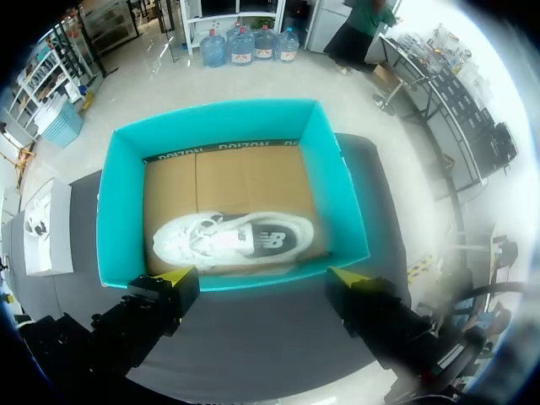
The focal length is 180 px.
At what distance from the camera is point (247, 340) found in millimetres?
299

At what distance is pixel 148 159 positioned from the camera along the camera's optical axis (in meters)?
0.35

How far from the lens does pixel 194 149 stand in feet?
1.24

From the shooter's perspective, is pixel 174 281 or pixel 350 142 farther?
pixel 350 142

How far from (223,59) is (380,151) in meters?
1.95

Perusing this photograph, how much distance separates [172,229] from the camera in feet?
0.96

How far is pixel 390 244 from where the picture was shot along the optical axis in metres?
0.38

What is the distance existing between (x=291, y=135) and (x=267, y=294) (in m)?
0.35

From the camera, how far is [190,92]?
1420 mm

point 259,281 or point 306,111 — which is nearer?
point 259,281

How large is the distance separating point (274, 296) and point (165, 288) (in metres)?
0.31

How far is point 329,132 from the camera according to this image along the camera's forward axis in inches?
10.79

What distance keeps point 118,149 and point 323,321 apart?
21.89 inches

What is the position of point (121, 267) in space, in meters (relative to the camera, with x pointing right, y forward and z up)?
(-0.250, 0.224, -0.110)

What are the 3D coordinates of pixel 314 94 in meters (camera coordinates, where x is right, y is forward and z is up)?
(0.510, 1.521, 1.119)

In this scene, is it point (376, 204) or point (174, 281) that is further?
point (376, 204)

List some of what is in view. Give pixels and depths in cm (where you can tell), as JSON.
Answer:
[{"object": "white box", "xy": [42, 223]}, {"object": "white sneaker", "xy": [232, 239], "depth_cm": 28.2}]

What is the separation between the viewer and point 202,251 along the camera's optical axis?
284 millimetres
